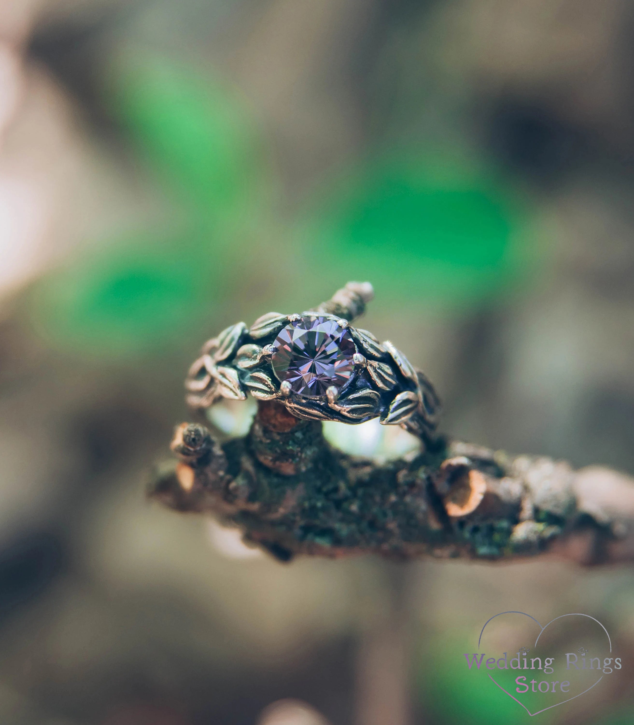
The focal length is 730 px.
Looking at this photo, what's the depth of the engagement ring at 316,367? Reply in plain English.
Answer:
The engagement ring at 316,367 sits 5.5 cm from the camera.
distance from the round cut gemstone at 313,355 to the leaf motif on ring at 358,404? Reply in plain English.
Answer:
The Euclidean distance from the round cut gemstone at 313,355 to the leaf motif on ring at 358,404 measures 0.5 cm.
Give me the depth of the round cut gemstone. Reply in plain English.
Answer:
Relative to the camera, the round cut gemstone sits at a depth of 5.5 cm.
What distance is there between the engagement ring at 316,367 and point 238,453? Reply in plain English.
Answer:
The vector from the engagement ring at 316,367 to point 238,453 has a length of 1.4 cm.
